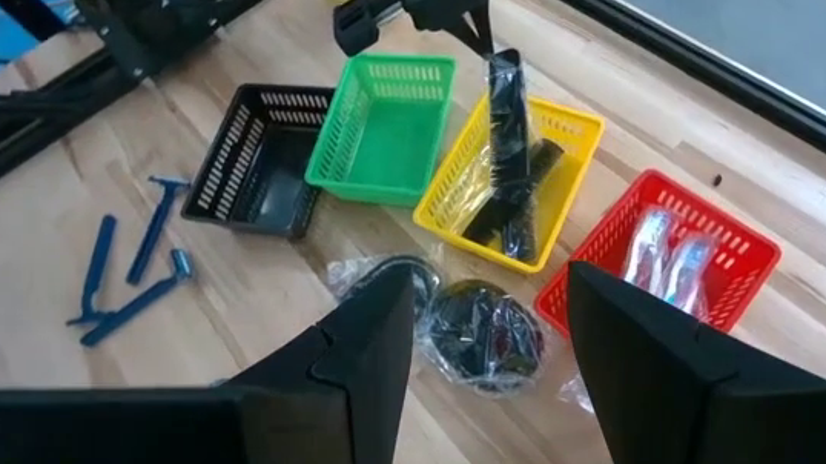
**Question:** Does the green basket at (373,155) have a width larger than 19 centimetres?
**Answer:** no

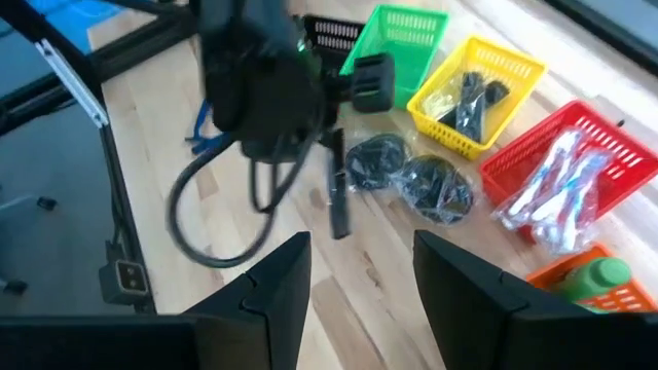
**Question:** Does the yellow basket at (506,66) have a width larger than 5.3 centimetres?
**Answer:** yes

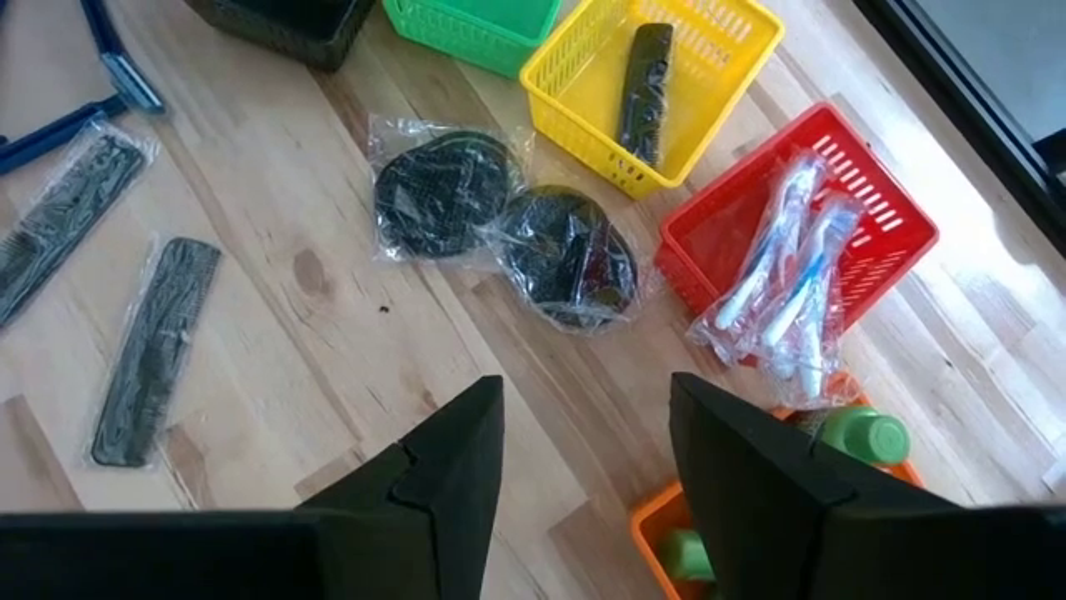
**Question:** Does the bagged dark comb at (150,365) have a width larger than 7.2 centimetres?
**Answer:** no

